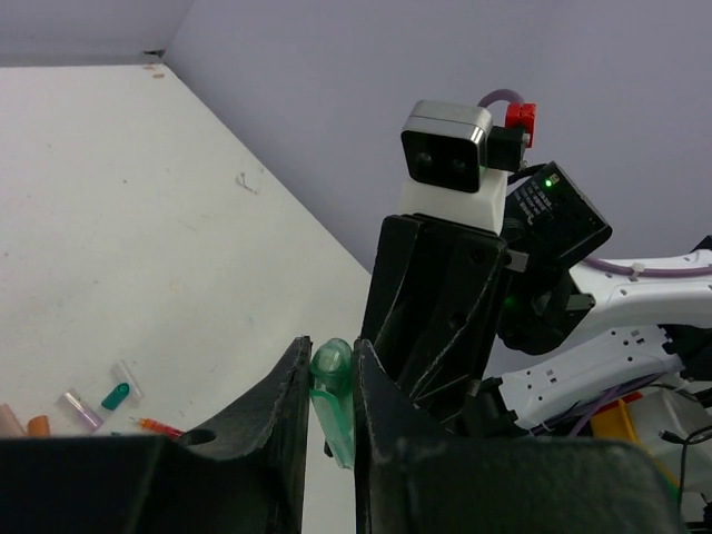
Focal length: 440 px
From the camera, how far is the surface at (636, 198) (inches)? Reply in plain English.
The z-distance from the camera to the surface at (636, 198) is 27.3 inches.
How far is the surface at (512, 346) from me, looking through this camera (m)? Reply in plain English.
From the viewpoint of this photo, the surface at (512, 346) is 0.351 meters away.
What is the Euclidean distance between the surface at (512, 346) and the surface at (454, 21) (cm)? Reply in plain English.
The surface at (512, 346) and the surface at (454, 21) are 54.5 centimeters apart.
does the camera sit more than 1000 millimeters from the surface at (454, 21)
Nope.
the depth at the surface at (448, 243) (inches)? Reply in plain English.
In this image, the depth of the surface at (448, 243) is roughly 8.9 inches.
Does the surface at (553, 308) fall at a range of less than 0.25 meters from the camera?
Nope.
